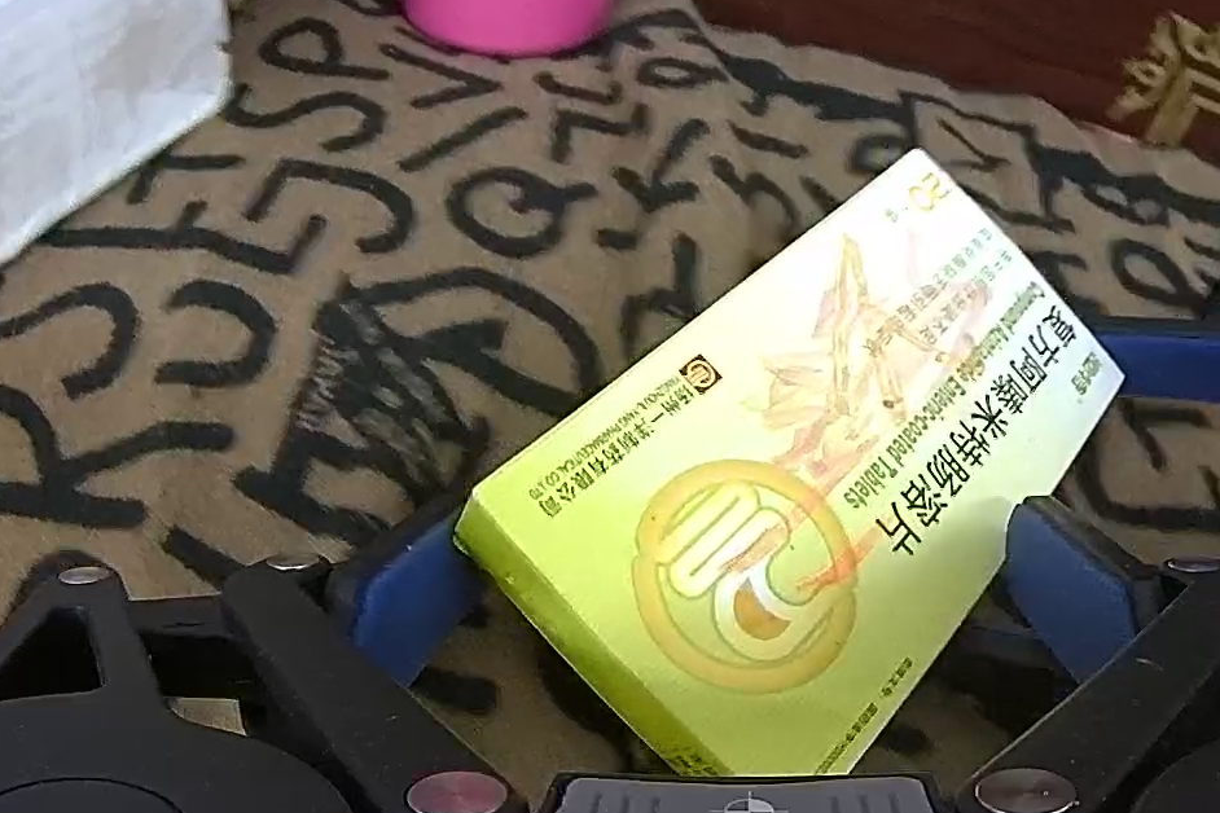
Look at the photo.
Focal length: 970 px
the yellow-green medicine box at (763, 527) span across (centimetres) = 6.2
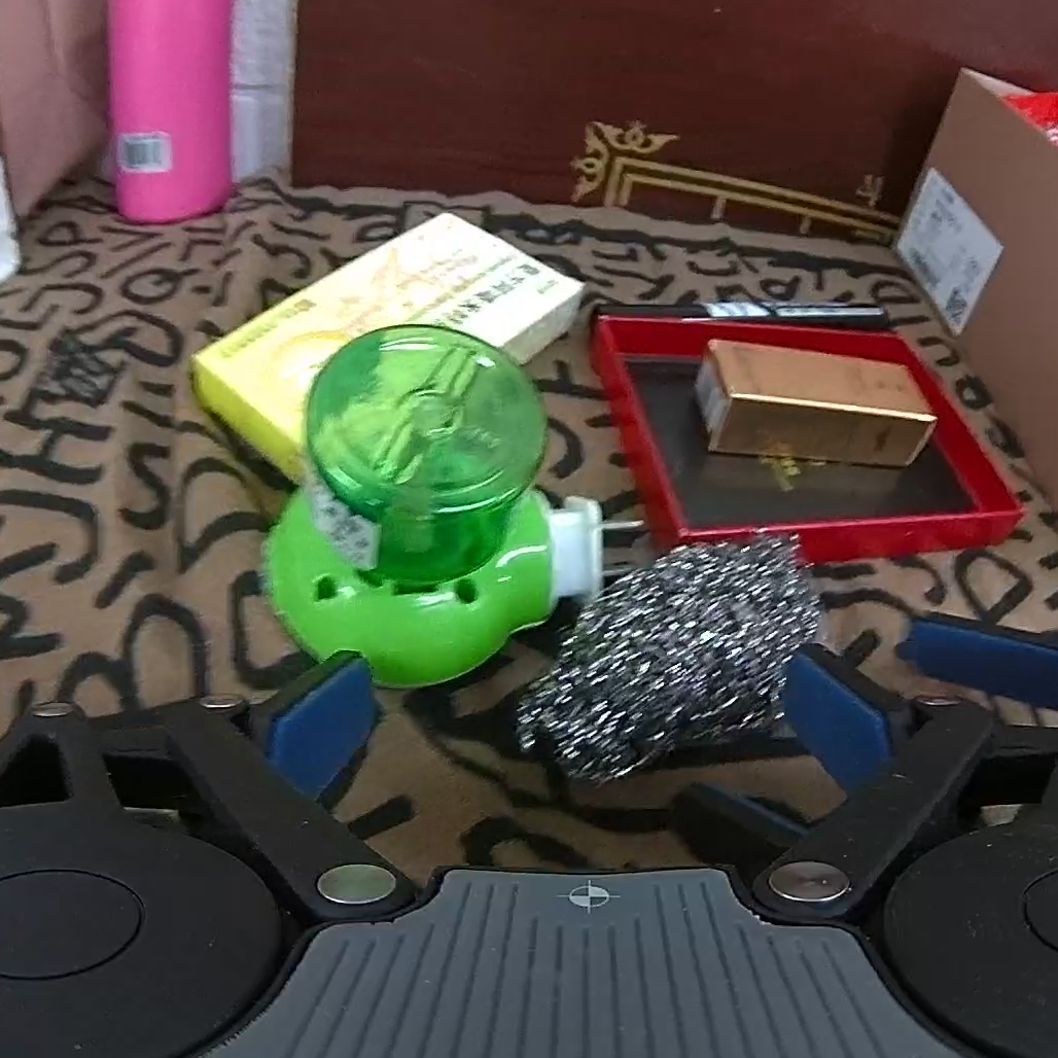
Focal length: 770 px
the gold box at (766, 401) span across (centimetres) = 3.9
